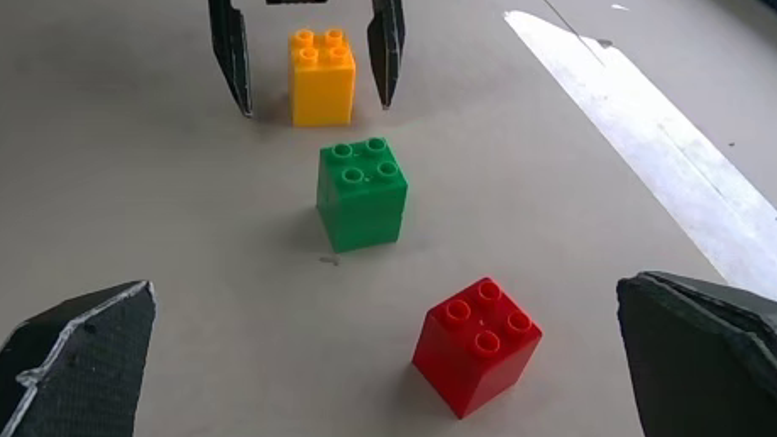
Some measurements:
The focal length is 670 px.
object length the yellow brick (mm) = 46
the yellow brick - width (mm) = 32
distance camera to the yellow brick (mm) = 331
